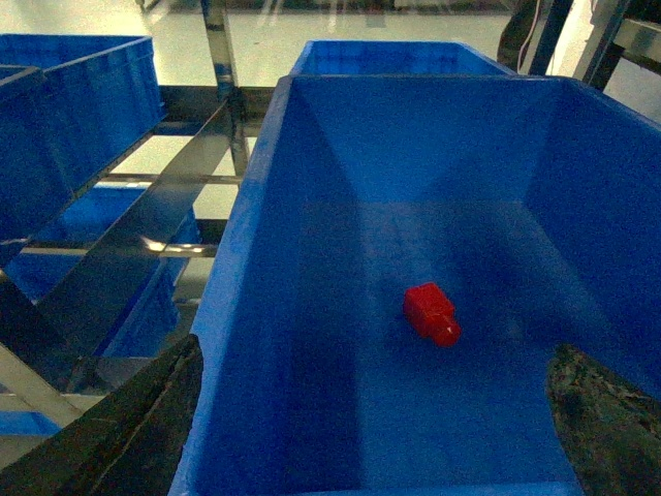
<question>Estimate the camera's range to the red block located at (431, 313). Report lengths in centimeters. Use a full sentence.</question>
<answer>Seen from the camera, the red block located at (431, 313) lies at a depth of 36.8 cm.</answer>
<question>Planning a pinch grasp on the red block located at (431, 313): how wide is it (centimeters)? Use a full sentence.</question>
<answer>The width across the red block located at (431, 313) works out to 4.2 cm.</answer>
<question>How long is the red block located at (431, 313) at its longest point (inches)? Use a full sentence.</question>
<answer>The span of the red block located at (431, 313) along its longest direction is 2.5 in.</answer>
